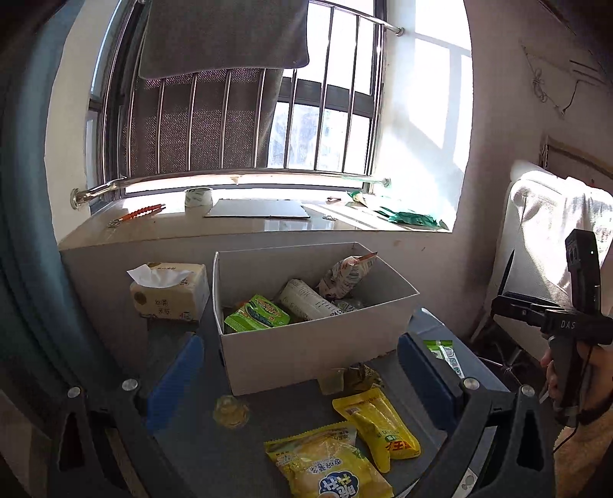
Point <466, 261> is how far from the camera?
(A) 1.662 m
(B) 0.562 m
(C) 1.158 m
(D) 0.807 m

D

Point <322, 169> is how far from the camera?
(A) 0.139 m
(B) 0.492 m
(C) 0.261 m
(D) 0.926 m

D

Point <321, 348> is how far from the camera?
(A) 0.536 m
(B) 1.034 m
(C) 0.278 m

C

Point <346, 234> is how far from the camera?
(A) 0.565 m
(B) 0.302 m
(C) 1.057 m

A

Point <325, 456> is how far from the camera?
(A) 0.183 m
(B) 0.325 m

A

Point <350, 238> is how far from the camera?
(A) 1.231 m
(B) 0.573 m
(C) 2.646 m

B

